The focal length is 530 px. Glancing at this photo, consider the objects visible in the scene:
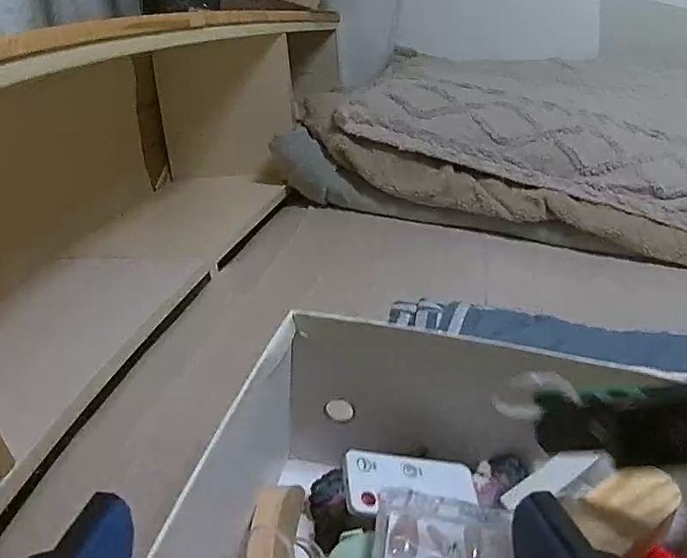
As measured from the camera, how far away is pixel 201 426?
398mm

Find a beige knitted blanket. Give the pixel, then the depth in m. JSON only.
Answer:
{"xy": [567, 153], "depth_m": 0.737}

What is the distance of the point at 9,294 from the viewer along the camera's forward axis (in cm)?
57.0

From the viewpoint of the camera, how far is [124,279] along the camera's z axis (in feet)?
1.886

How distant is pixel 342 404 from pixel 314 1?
801 millimetres

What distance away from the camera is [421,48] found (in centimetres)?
106.6

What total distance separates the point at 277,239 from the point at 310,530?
0.477 metres

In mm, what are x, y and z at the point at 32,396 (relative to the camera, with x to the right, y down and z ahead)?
(-261, 91, 384)

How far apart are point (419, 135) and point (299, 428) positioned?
54.4cm

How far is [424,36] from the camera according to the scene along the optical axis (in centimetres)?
105.2

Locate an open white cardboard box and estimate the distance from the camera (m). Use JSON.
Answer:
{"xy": [185, 509], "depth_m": 0.173}

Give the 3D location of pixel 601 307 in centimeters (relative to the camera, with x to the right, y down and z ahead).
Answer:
(30.7, 2.5, 58.0)

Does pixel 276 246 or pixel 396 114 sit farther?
pixel 396 114

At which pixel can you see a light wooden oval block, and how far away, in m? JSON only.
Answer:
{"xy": [636, 513], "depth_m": 0.217}

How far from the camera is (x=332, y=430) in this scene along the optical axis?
334mm

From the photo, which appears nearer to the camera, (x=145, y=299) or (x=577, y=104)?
(x=145, y=299)

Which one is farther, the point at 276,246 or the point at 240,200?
the point at 240,200

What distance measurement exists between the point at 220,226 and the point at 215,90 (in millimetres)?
291

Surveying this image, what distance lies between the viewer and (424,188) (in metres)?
0.760

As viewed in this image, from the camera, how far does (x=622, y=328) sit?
0.531 metres
